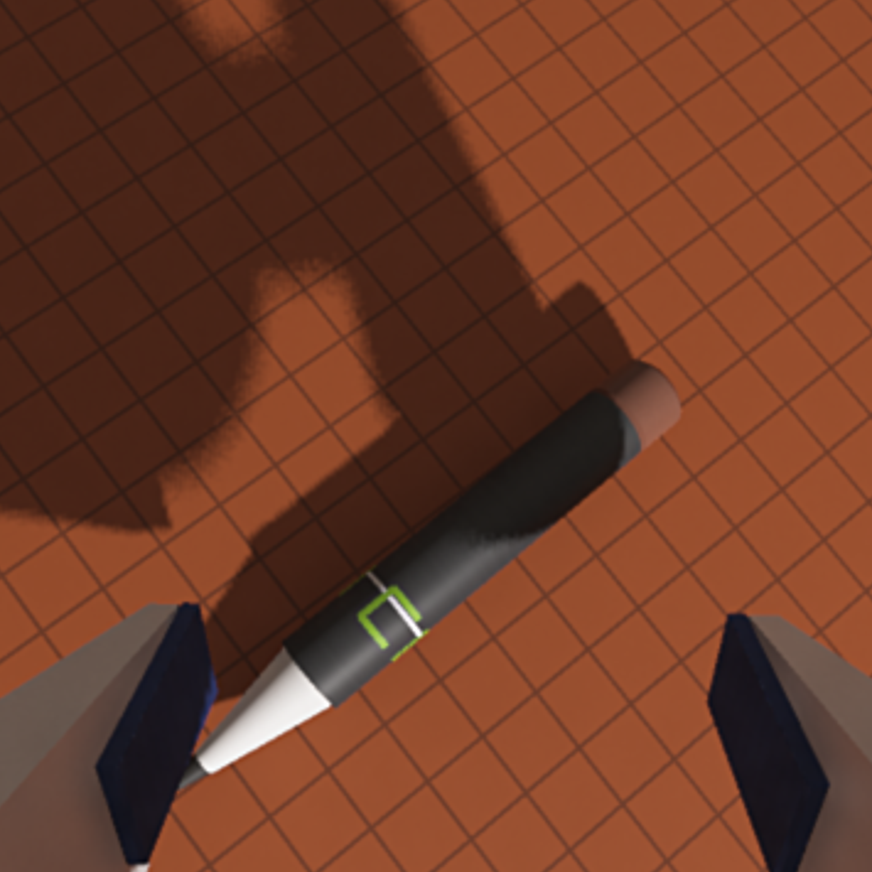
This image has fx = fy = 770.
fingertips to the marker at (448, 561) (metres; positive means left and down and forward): 0.002, -0.003, 0.017
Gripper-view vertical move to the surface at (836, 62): up
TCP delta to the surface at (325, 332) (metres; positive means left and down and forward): 0.024, -0.027, 0.052
